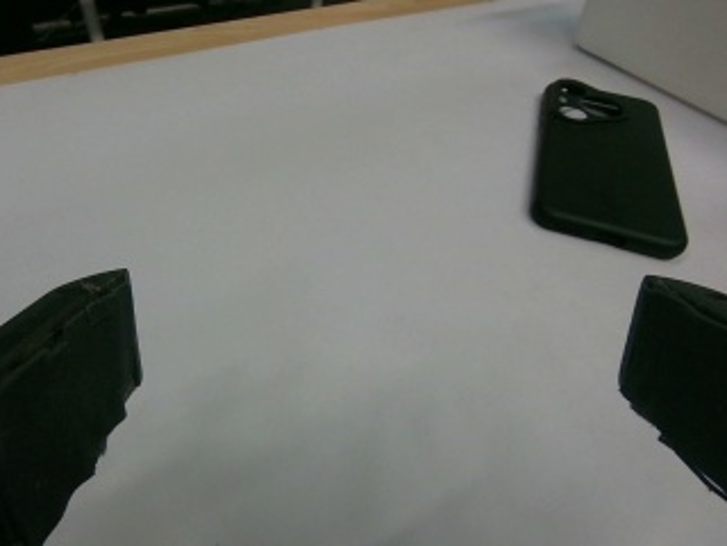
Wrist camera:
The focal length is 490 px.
<question>Need to know the nearer one: pixel x=632, y=453 or pixel x=519, y=133.</question>
<answer>pixel x=632, y=453</answer>
<question>Work out how far pixel x=539, y=508 is from the camera's viewpoint. In cm, please.</question>
<answer>16.5 cm</answer>
<question>Pixel x=264, y=42 is less than 20 cm from camera, true? Answer yes or no.</question>
<answer>no</answer>
<question>Range to pixel x=191, y=21? In cm, please.</question>
<answer>184.5 cm</answer>
<question>quick q: pixel x=328, y=487 under 40 cm from the cam? Answer yes or no.</question>
<answer>yes</answer>
<question>Work out how far pixel x=519, y=133 is from pixel x=687, y=378. In cm, please.</question>
<answer>27.7 cm</answer>
<question>Estimate the distance that separates pixel x=632, y=453 and pixel x=264, y=42. In cm, please.</question>
<answer>37.1 cm</answer>
<question>How far from the camera would you say pixel x=687, y=378 is? In cm, please.</question>
<answer>8.0 cm</answer>
